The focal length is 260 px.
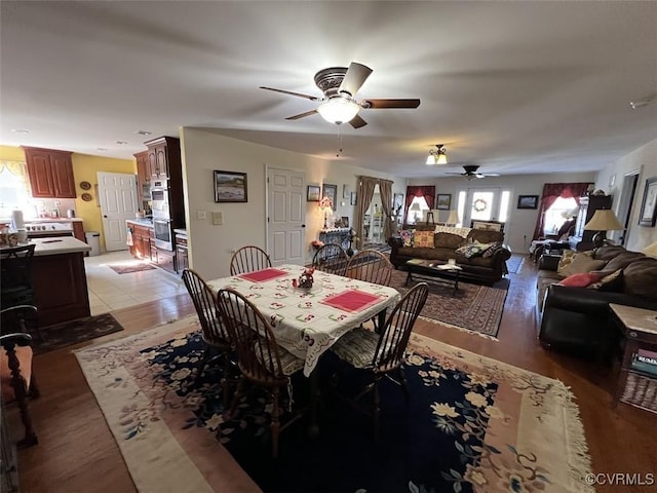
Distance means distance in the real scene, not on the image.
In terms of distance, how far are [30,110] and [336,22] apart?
12.6 ft

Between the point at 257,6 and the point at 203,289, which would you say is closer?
the point at 257,6

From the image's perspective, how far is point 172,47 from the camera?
5.73 feet

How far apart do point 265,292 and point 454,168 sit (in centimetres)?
720

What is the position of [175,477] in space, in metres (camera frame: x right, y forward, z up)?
(-0.82, 1.40, -1.23)

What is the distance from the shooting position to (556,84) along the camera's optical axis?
7.09 ft

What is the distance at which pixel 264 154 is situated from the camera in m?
4.77

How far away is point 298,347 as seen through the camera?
1.54m

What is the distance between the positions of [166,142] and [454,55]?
4496mm

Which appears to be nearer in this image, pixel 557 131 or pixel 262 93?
pixel 262 93

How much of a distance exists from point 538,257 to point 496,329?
467 cm

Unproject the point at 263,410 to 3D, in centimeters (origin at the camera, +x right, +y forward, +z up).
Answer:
(-46, 184, -115)

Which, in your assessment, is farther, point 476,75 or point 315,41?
point 476,75

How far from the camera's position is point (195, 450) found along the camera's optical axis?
1545 millimetres

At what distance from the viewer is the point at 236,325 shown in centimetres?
153

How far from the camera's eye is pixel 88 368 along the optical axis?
87.9 inches

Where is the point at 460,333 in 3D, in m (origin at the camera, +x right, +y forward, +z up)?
(1.50, 2.99, -0.99)

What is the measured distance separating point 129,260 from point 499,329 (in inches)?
286

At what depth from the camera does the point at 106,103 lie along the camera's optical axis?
275 centimetres

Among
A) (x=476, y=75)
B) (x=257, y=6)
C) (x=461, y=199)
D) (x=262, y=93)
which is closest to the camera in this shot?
(x=257, y=6)

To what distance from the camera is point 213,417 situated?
5.82 feet

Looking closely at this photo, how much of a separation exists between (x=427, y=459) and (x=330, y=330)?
3.08ft

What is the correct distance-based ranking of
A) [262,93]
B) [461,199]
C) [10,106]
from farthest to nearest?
[461,199]
[10,106]
[262,93]
